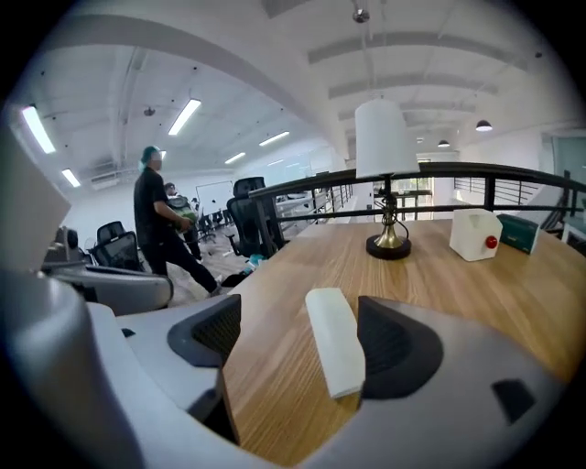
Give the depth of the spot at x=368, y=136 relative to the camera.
~0.26 metres.

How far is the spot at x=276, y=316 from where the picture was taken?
~0.23 metres.

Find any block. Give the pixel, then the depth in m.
x=333, y=339, 0.14 metres

